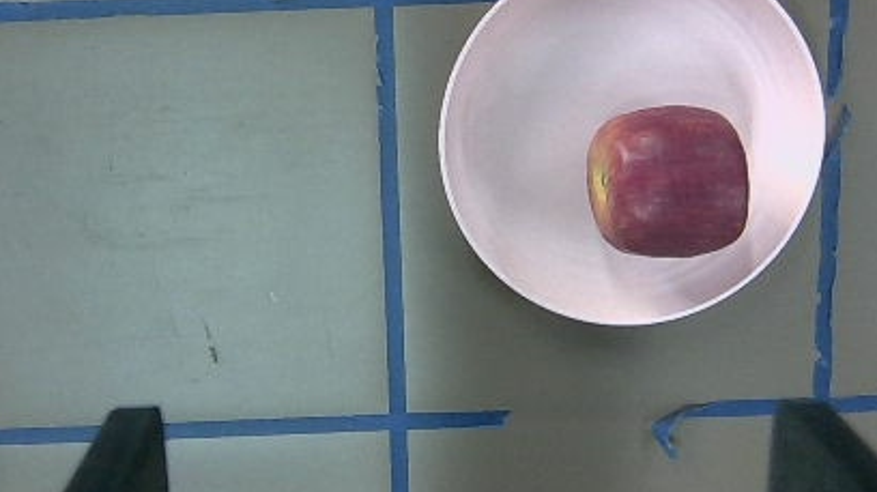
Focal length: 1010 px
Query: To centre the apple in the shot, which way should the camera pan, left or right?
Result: right
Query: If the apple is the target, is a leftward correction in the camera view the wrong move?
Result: yes
